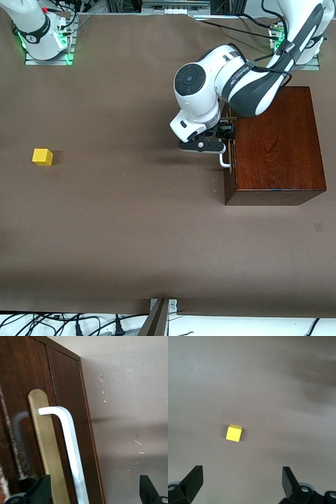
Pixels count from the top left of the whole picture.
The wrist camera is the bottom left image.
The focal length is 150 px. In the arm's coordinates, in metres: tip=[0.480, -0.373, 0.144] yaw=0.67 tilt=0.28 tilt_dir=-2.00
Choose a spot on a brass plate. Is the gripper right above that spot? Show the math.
Brass plate: at (47, 437)
Spot straight below the gripper: (118, 438)
Offset right in the picture ≈ -0.052 m
Offset up in the picture ≈ 0.047 m
Picture right, in the arm's axes = (cos(yaw), sin(yaw)) = (cos(0.67), sin(0.67)) = (0.784, 0.621)
Picture up, in the arm's axes = (-sin(yaw), cos(yaw)) = (-0.621, 0.784)
Move = offset right × picture right + offset up × picture up = -0.052 × (0.784, 0.621) + 0.047 × (-0.621, 0.784) = (-0.070, 0.005) m
Goal = tip + move = (0.480, -0.373) + (-0.070, 0.005) = (0.410, -0.368) m
Length of the move = √((-0.070)² + 0.005²) = 0.070 m
Lined up (within 0.02 m)? 0.070 ≥ 0.02, so no
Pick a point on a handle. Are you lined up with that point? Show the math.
Handle: at (70, 445)
Spot straight below the gripper: (118, 438)
Offset right in the picture ≈ -0.024 m
Offset up in the picture ≈ 0.041 m (measured parallel to the ground, though from here the point appears below the landing spot)
Picture right, in the arm's axes = (cos(yaw), sin(yaw)) = (cos(0.67), sin(0.67)) = (0.784, 0.621)
Picture up, in the arm's axes = (-sin(yaw), cos(yaw)) = (-0.621, 0.784)
Move = offset right × picture right + offset up × picture up = -0.024 × (0.784, 0.621) + 0.041 × (-0.621, 0.784) = (-0.044, 0.017) m
Goal = tip + move = (0.480, -0.373) + (-0.044, 0.017) = (0.436, -0.356) m
Length of the move = √((-0.044)² + 0.017²) = 0.047 m
Lined up (within 0.02 m)? 0.047 ≥ 0.02, so no
